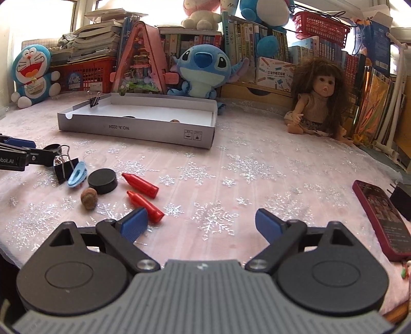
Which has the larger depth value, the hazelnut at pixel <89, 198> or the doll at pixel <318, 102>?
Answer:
The doll.
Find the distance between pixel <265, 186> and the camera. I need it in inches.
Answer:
Approx. 9.0 in.
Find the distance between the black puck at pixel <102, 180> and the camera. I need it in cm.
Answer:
Approx. 18.2 cm.
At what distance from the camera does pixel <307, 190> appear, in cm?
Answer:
Approx. 23.0 cm.
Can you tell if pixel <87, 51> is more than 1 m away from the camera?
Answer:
No.
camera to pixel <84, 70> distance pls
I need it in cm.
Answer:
Approx. 56.7 cm.
